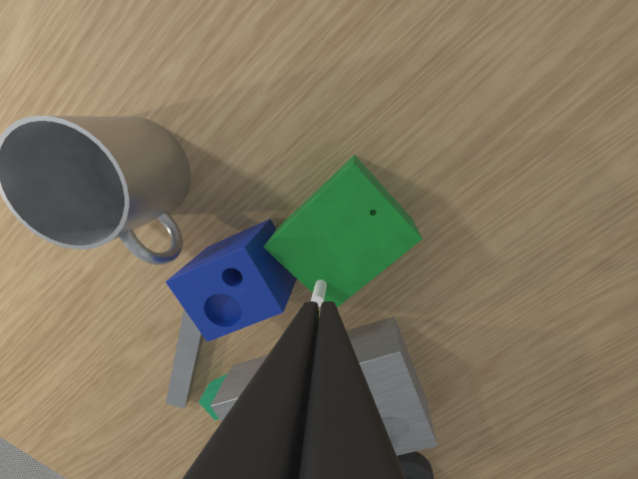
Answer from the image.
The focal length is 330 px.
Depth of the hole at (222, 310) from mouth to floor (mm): 9
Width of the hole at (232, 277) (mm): 16
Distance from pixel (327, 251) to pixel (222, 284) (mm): 84
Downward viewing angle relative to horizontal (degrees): 69
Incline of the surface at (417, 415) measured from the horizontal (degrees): 0
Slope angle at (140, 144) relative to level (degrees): 90
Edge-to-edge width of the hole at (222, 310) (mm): 30
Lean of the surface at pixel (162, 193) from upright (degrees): 0
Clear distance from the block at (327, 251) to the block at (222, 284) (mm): 4
